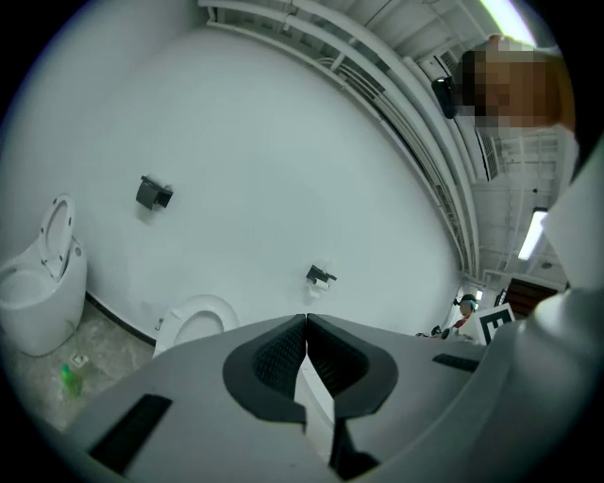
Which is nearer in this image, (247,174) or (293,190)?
(247,174)

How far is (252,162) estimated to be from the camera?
72.1 cm

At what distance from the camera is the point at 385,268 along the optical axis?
1.190 meters

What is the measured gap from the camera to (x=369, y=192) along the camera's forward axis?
1.021 meters

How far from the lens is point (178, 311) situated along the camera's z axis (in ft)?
1.408

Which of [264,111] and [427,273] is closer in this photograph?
[264,111]

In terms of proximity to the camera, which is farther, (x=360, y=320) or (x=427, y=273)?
(x=427, y=273)

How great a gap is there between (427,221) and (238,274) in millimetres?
2024

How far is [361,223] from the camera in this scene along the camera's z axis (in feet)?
3.376

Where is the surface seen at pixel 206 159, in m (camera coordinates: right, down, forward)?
(-0.536, -0.457, 0.631)

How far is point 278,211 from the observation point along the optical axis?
81.5cm

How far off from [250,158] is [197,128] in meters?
0.383

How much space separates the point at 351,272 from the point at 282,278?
0.529 m

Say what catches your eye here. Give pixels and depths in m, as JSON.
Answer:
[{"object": "raised seat", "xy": [209, 305], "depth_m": 0.492}]

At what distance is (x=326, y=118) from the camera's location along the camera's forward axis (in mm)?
823

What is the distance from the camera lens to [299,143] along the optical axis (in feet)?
2.603

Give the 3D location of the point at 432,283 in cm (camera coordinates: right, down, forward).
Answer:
(192.8, 60.9, 167.5)

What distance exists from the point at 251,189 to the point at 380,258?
1128 mm
